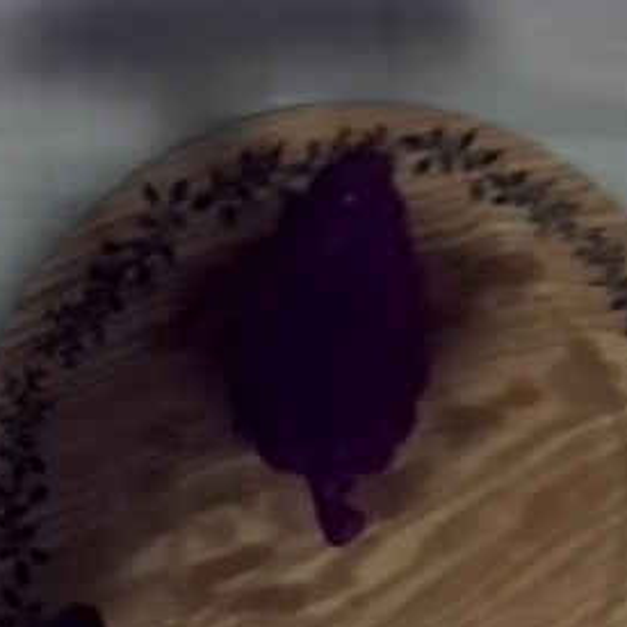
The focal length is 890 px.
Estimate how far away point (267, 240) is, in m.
0.30
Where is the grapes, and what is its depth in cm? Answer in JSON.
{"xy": [338, 331], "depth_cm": 27.3}
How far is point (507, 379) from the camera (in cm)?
33.8
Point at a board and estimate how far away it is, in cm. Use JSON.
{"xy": [552, 571], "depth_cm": 35.1}
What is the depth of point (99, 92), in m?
0.28
